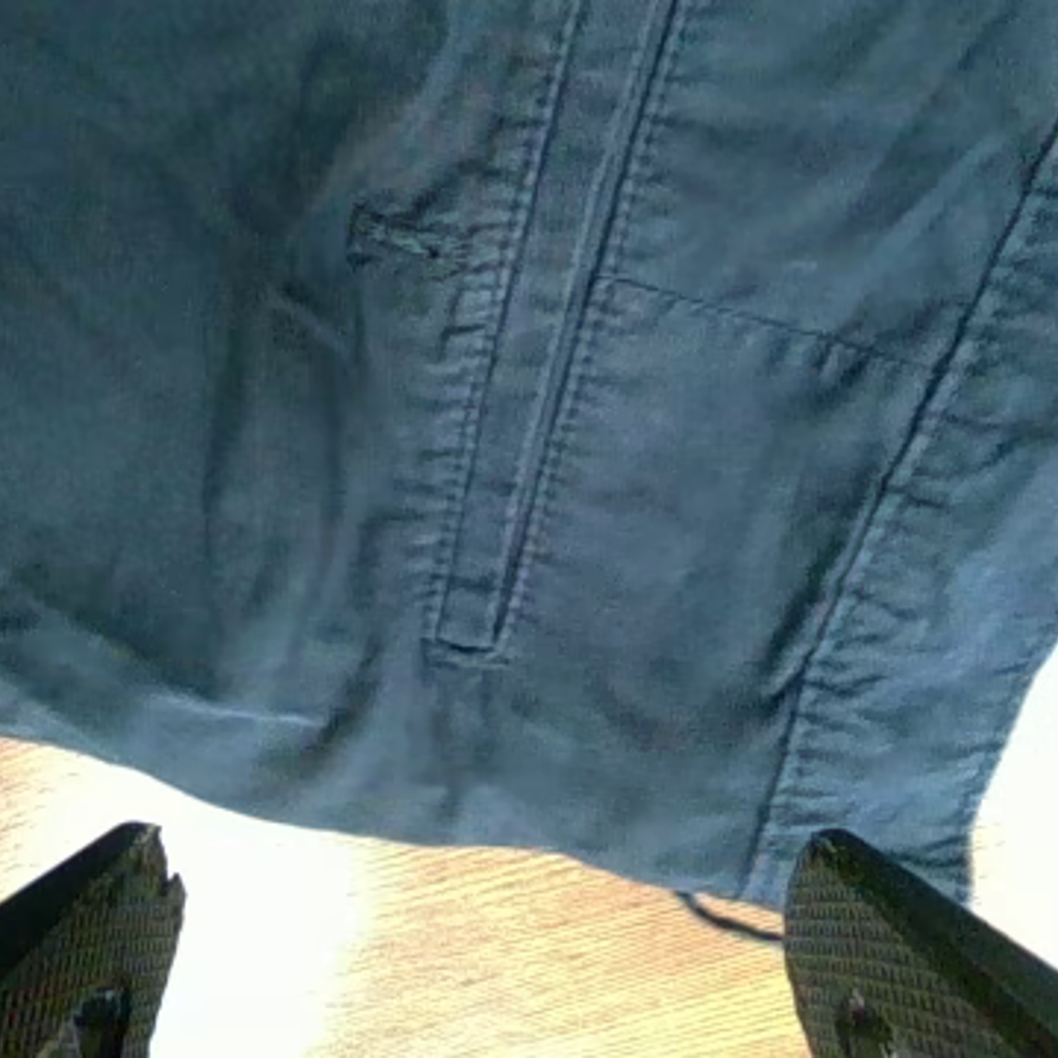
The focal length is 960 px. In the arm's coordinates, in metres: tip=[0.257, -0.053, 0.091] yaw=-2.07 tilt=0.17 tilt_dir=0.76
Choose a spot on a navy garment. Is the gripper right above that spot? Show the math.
Navy garment: at (465, 421)
Going straight down, the gripper lands at: (567, 514)
Offset right in the image: about -0.020 m
Offset up in the image: about 0.018 m
Image right, in the arm's axes = (cos(yaw), sin(yaw)) = (cos(-2.07), sin(-2.07)) = (-0.479, -0.878)
Image up, in the arm's axes = (-sin(yaw), cos(yaw)) = (0.878, -0.479)
Move = offset right * image right + offset up * image up = -0.020 * (-0.479, -0.878) + 0.018 * (0.878, -0.479) = (0.025, 0.009) m
Target = tip + move = (0.257, -0.053) + (0.025, 0.009) = (0.282, -0.044) m
Length of the move = sqrt(0.025^2 + 0.009^2) = 0.027 m
Lined up (within 0.02 m)? 0.027 >= 0.02, so no
